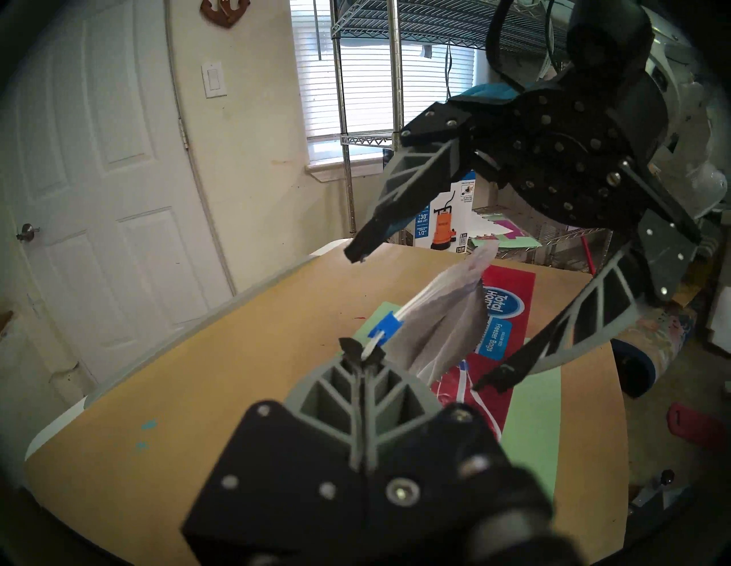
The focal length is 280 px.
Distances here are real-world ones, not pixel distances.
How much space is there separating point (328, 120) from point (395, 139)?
22.12 inches

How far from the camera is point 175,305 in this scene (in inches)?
43.93

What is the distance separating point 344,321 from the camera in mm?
346

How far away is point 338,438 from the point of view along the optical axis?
0.067m

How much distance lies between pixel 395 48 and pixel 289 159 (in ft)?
1.957

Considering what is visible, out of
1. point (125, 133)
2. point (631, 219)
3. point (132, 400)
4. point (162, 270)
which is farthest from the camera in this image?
point (162, 270)

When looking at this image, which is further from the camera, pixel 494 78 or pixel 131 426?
pixel 494 78

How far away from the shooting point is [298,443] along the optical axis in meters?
0.064

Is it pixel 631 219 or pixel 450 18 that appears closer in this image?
pixel 631 219

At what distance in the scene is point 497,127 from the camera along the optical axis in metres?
0.134

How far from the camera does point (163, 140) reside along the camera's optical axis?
846 millimetres

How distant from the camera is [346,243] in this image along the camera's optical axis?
0.586m

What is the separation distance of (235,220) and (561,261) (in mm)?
1868

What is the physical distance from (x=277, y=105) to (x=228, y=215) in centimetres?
43.5

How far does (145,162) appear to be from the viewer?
85.3 centimetres

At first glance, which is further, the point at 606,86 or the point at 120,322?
the point at 120,322

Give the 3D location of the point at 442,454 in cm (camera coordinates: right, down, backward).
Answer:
(1.8, 4.0, -6.0)

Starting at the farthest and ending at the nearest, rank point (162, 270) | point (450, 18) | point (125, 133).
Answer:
point (162, 270) → point (125, 133) → point (450, 18)

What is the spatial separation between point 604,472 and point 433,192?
0.233 metres

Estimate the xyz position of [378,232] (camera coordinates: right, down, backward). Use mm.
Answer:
(7, -24, -134)

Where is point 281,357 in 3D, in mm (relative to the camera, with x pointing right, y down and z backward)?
(-89, 82, -295)

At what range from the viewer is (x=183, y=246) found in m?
1.028

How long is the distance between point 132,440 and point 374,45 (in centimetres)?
133.7
